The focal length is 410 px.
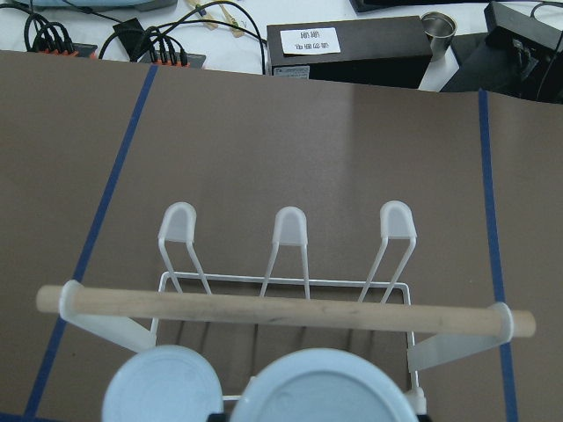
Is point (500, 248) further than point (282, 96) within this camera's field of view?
No

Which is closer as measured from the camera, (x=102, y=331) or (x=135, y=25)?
(x=102, y=331)

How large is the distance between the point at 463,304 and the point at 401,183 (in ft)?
0.445

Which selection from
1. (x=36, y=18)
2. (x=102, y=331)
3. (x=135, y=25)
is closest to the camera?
(x=102, y=331)

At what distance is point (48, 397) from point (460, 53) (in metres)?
0.690

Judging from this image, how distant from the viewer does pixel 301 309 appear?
8.03 inches

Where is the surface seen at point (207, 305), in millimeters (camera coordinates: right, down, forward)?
(-38, 48, 204)

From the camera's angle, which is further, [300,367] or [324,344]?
[324,344]

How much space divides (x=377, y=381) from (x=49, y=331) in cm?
32.4

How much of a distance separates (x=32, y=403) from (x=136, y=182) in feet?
0.721

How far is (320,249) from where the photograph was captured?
0.401m

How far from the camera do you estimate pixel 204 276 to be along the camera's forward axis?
0.379 m

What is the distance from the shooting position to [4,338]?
36.2cm

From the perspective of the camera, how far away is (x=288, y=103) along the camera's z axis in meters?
0.478

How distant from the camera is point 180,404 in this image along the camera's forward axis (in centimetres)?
19.7

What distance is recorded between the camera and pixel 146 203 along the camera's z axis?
0.421 m

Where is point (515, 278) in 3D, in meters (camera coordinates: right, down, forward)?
(0.225, 0.066, 0.391)

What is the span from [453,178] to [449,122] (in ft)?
0.245

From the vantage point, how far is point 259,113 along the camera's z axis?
47.1cm

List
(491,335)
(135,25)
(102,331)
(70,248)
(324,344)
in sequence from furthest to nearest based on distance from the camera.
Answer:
(135,25)
(70,248)
(324,344)
(102,331)
(491,335)

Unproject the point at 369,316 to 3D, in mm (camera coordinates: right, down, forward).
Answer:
(44, 54, 204)

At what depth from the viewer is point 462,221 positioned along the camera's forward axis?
416 millimetres

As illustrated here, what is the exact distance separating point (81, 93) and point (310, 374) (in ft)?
1.494
